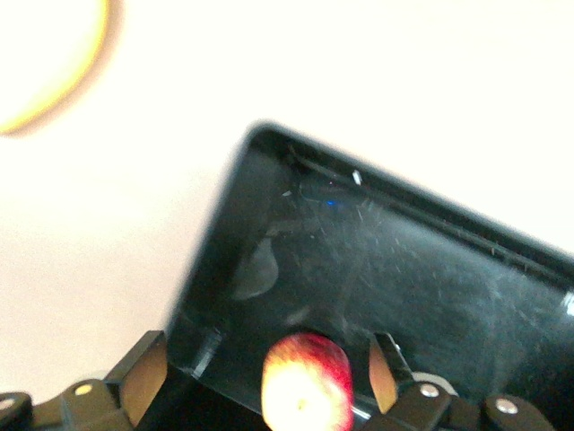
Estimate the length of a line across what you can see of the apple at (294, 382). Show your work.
Actual span: about 6.2 cm
Edges: (262, 382), (352, 382)
Span in pixels = 352 - 262 = 90 px
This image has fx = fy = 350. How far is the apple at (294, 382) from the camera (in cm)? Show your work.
Depth = focal length * actual span / span in pixels = 350 * 6.2 / 90 = 24.1 cm
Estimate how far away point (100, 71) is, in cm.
30.8
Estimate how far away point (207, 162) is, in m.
0.299
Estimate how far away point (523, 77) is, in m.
0.258
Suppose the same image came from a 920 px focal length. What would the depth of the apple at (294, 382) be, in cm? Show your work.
Depth = focal length * actual span / span in pixels = 920 * 6.2 / 90 = 63.4 cm
